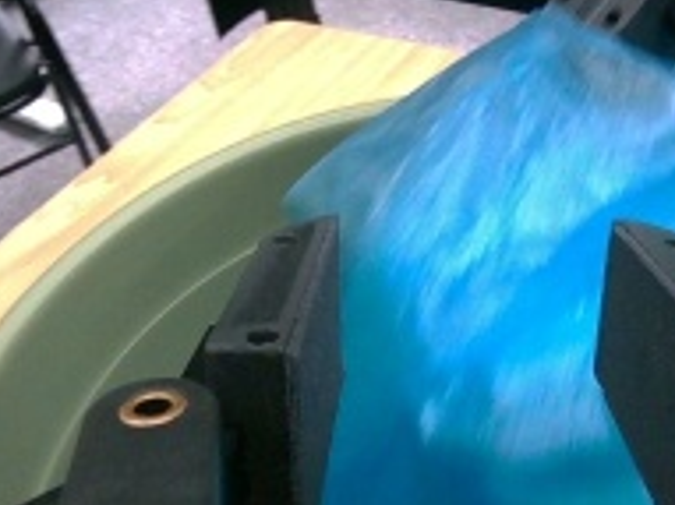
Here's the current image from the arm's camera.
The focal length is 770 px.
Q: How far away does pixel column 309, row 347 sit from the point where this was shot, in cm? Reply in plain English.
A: Pixel column 309, row 347 sits 8.1 cm from the camera.
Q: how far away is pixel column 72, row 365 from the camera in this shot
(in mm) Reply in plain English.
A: Seen from the camera, pixel column 72, row 365 lies at a depth of 190 mm.
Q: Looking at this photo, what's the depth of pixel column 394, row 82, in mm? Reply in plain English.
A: Pixel column 394, row 82 sits 591 mm from the camera.
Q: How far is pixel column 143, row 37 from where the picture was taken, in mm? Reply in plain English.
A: From where the picture was taken, pixel column 143, row 37 is about 2003 mm away.
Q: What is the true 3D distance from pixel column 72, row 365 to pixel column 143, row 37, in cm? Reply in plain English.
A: The straight-line distance between pixel column 72, row 365 and pixel column 143, row 37 is 195.1 cm.
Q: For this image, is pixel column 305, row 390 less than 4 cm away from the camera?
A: No
